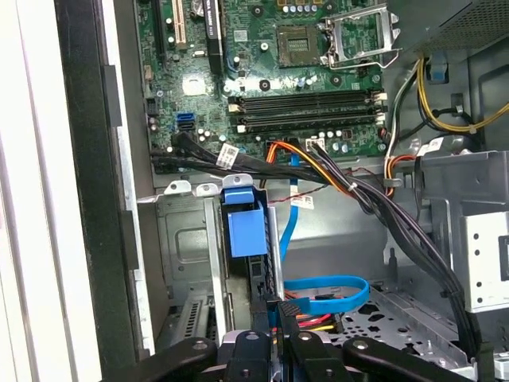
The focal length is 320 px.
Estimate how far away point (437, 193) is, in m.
0.266
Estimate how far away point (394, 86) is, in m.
0.341
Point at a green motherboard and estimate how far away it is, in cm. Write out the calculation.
Position in the image: (273, 41)
Edge pixels: (144, 79), (381, 79)
Apparent size = 381 - 144 = 237 px
Real size ≈ 24.3 cm
Depth = focal length · real size / apparent size = 320 · 24.3 / 237 = 32.8 cm
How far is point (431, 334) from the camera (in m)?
0.237
